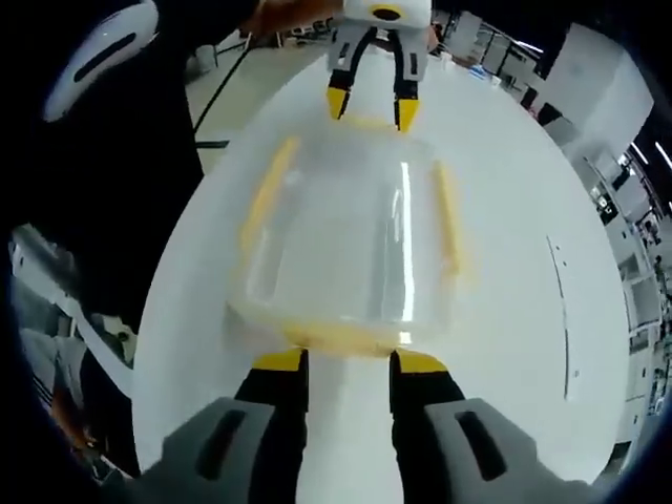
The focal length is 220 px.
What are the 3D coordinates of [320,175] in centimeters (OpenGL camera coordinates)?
(-3.5, 10.1, -26.6)

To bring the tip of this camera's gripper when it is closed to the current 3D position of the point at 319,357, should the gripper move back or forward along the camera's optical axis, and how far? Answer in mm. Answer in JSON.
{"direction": "forward", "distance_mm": 47}

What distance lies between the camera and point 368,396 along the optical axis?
16.3 centimetres

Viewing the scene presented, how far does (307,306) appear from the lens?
193 millimetres

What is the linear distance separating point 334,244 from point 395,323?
0.099 m

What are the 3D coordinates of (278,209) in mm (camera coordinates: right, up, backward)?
(-78, 52, -236)

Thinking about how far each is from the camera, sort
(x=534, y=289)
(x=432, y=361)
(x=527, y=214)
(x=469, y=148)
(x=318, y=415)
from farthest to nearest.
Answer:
(x=469, y=148)
(x=527, y=214)
(x=534, y=289)
(x=318, y=415)
(x=432, y=361)

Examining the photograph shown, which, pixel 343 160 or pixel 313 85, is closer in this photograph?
pixel 343 160

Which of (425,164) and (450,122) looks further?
(450,122)

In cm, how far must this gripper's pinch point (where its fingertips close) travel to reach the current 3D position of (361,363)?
6.1

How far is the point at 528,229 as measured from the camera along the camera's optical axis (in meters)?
0.284

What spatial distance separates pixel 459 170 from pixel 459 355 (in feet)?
0.930

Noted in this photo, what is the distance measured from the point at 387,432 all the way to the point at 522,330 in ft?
0.662

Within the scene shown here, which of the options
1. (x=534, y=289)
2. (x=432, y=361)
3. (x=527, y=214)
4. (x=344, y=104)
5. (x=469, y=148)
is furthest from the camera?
(x=469, y=148)

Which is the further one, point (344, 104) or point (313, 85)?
point (313, 85)

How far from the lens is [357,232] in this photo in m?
0.234

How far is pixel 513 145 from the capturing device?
440mm

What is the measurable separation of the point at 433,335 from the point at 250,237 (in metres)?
0.209

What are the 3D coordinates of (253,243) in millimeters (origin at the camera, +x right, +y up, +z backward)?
(-98, 13, -214)

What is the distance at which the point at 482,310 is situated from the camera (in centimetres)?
21.0

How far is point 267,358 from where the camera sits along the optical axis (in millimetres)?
89

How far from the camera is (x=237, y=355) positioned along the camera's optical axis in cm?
16.4

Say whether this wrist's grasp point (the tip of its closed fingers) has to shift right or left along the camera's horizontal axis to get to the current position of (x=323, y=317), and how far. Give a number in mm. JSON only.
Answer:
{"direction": "left", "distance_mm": 33}

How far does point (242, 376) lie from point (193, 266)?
0.407 feet

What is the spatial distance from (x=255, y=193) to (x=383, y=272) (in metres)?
0.175

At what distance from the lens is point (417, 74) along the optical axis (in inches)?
6.23

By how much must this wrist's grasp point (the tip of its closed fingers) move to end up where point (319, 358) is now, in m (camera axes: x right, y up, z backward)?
(-0.036, -0.032, -0.046)
